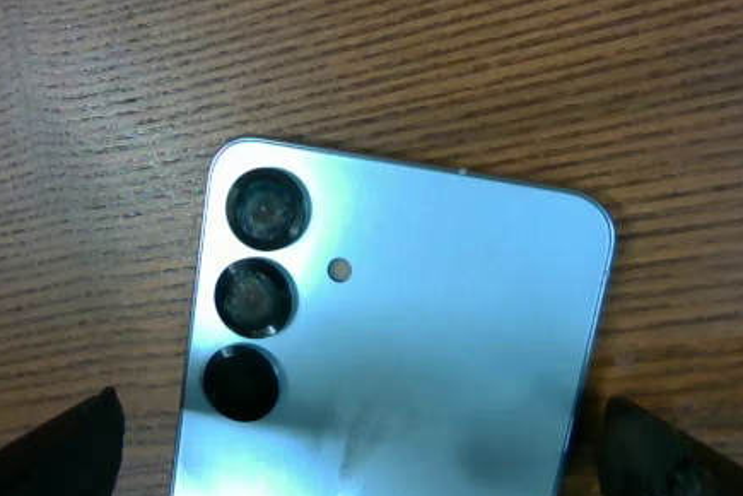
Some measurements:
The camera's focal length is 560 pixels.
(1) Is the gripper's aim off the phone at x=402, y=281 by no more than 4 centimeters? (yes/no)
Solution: Yes.
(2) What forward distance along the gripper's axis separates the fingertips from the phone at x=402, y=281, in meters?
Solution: 0.010 meters.
